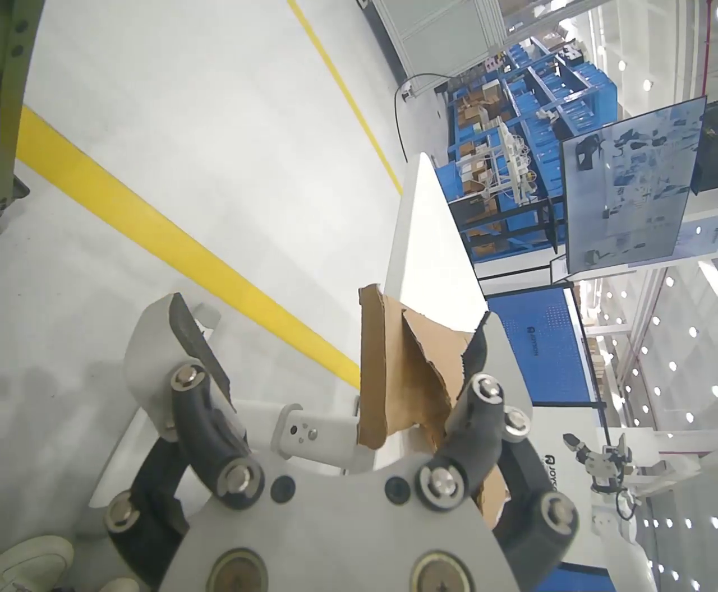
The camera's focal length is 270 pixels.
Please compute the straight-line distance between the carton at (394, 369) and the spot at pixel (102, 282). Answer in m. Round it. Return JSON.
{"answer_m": 0.6}
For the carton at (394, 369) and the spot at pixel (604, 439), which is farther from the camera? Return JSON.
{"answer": "spot at pixel (604, 439)"}
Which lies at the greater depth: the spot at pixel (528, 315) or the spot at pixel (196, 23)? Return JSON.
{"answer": "spot at pixel (528, 315)"}
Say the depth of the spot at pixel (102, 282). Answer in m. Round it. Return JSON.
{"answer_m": 0.5}
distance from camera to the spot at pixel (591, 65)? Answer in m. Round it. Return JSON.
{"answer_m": 3.3}
